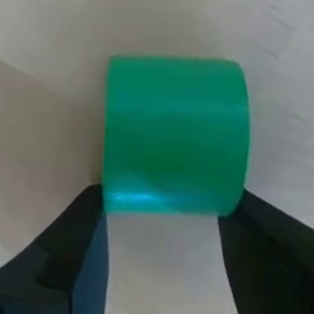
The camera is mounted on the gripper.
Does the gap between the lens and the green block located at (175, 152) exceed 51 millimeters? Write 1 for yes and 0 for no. 1
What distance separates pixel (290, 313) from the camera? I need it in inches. 2.8 inches
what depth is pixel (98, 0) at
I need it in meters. 0.091 meters
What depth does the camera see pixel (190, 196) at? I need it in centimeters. 8.8 centimeters
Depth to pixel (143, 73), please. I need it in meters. 0.087 meters
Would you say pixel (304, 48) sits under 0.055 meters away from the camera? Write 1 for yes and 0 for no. 0
